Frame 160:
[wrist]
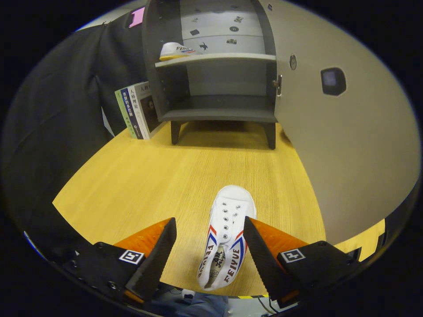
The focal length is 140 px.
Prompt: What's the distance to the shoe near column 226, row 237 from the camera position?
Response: 7 inches.

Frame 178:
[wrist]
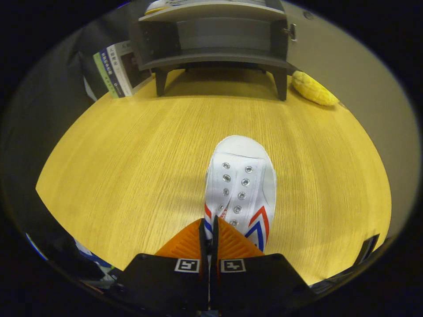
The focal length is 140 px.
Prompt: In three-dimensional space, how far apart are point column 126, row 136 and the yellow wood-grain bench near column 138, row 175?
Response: 5 inches.

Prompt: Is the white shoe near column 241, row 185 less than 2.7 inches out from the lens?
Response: No.

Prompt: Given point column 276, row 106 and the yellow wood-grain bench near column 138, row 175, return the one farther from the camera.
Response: Point column 276, row 106.

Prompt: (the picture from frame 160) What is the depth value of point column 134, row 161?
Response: 17 inches.

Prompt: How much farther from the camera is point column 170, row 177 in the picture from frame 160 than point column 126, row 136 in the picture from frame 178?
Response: 4 inches.

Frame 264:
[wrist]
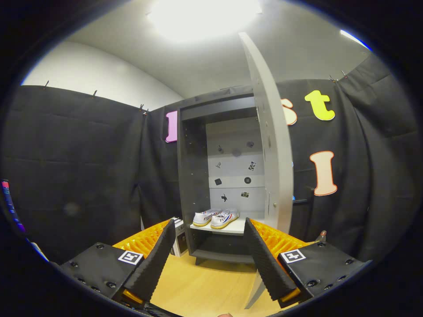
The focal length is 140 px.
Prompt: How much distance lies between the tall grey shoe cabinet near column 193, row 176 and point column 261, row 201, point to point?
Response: 15 inches.

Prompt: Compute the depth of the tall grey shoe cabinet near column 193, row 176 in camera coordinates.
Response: 27 inches.

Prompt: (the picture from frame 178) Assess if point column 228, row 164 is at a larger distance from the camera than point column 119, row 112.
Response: No.

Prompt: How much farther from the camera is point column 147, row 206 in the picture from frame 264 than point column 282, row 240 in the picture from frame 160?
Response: 38 inches.

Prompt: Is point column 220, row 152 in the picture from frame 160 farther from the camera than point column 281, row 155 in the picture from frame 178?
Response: Yes.

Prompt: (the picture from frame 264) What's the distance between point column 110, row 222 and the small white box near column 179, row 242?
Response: 22 inches.

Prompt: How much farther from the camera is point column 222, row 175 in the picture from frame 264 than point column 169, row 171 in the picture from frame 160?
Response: 17 inches.

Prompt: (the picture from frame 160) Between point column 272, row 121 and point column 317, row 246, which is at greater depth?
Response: Point column 272, row 121.

